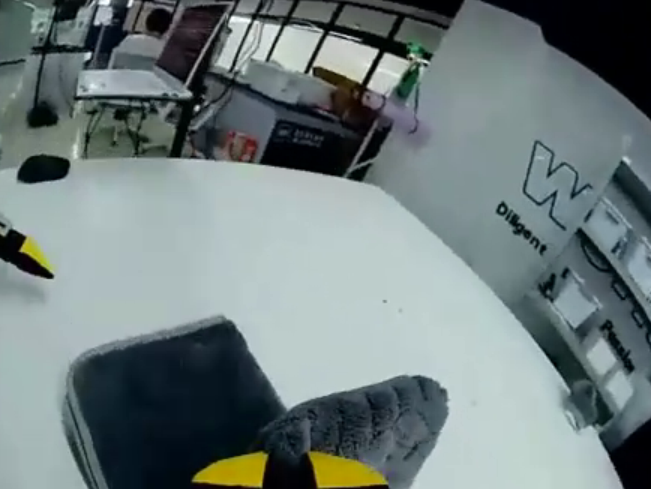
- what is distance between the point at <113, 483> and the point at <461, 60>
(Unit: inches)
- Around 120.6 in
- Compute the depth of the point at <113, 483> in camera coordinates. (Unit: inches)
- Around 5.0 in
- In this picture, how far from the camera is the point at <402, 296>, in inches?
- Around 23.0 in
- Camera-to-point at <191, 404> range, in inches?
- Around 7.9 in
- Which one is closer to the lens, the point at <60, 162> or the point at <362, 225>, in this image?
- The point at <60, 162>
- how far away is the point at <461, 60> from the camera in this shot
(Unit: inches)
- Around 87.7 in
